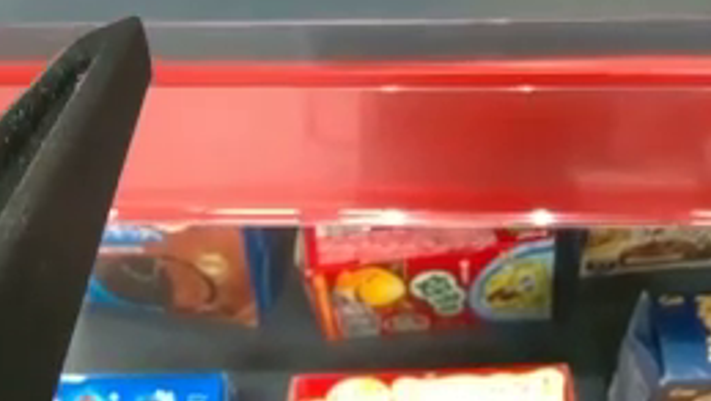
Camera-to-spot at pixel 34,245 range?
9.3 centimetres
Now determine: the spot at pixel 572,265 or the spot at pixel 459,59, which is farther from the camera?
the spot at pixel 572,265
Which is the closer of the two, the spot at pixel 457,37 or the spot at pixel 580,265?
the spot at pixel 457,37
